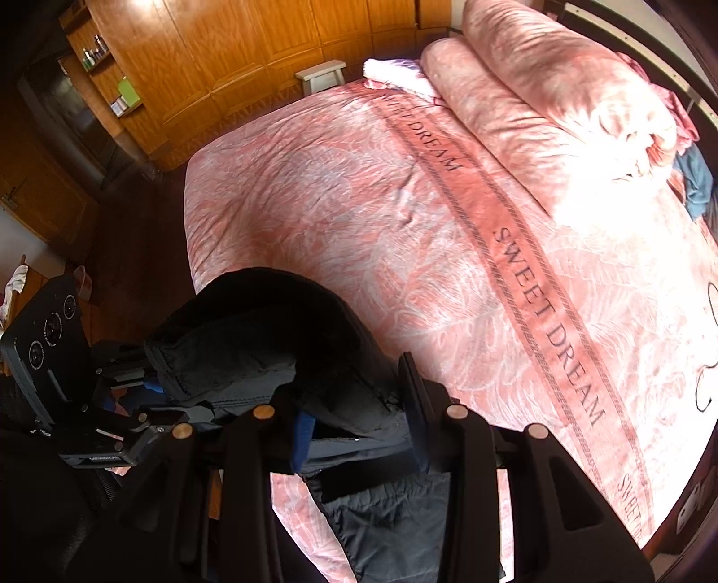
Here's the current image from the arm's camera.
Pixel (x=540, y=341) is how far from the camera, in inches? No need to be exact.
16 in.
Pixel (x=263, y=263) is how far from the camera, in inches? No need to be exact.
20 in.
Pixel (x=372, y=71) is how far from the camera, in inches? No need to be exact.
26 in.
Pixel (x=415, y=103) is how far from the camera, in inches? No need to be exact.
26 in.
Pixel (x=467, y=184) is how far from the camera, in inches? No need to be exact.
21 in.
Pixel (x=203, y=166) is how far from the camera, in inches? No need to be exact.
27 in.
